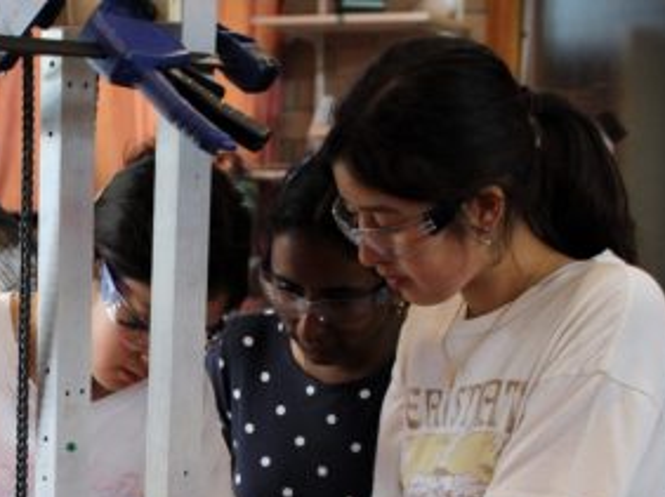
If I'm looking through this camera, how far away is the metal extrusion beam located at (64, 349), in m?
roughly 2.615 m

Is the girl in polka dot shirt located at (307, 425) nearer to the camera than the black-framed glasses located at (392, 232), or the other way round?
the black-framed glasses

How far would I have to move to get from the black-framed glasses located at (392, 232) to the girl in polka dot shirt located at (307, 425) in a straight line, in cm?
roughly 44.8 cm

